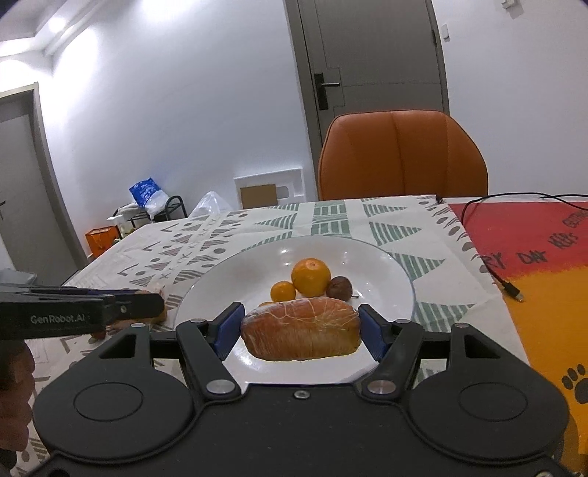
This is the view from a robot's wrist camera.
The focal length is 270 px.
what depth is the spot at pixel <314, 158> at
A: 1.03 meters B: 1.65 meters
B

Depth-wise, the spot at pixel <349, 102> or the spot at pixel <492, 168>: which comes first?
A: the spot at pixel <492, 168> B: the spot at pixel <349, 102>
A

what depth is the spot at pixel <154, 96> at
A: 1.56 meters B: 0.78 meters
A

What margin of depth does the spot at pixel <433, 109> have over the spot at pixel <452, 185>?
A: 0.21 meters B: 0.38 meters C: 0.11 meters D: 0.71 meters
D

